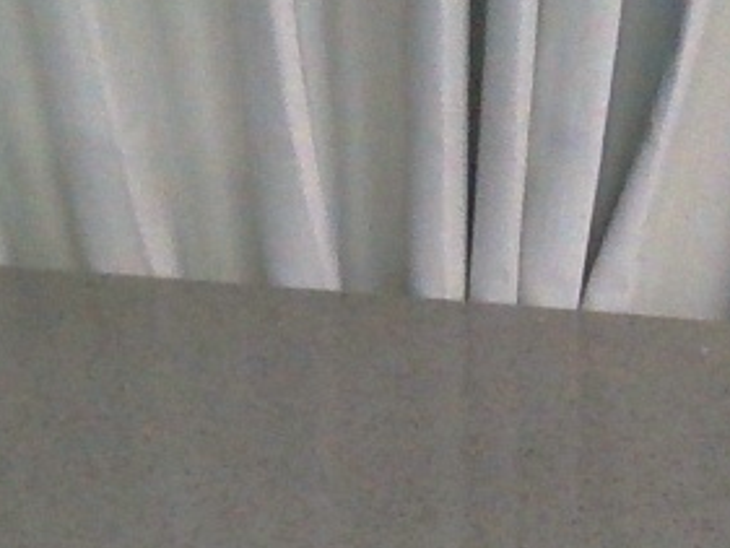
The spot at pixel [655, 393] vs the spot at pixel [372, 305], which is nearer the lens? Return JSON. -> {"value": "spot at pixel [655, 393]"}
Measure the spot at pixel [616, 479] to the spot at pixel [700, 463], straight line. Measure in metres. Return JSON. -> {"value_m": 0.045}
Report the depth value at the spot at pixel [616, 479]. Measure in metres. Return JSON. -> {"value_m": 0.506}
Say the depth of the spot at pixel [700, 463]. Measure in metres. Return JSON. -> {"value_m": 0.513}
